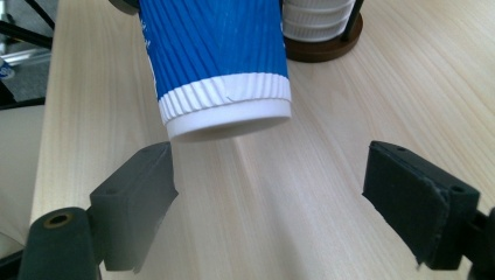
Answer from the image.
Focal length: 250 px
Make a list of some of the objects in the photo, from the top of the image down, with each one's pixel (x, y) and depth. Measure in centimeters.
1. white cup stack: [311, 21], 22.2 cm
2. blue paper cup: [220, 69], 9.3 cm
3. white chair: [20, 128], 30.8 cm

